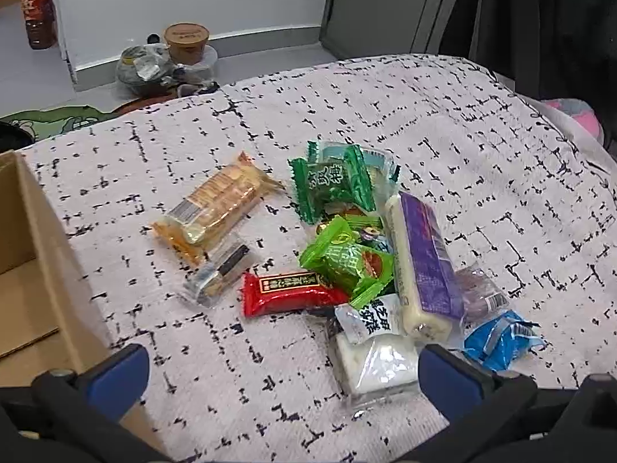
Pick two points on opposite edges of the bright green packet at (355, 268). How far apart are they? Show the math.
Physical size ≈ 5.5 cm
Edges: (316, 237), (383, 290)
Size in the image = √((383 - 316)² + (290 - 237)²) = 85 px
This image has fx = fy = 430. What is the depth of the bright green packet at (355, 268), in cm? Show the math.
Depth = focal length × physical size / size in the image = 430 × 5.5 / 85 = 27.8 cm
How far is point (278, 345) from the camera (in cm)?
26.9
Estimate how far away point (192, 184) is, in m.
0.349
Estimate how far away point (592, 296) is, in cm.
30.7
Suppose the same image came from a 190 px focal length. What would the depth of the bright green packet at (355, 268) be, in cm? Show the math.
Depth = focal length × physical size / size in the image = 190 × 5.5 / 85 = 12.3 cm
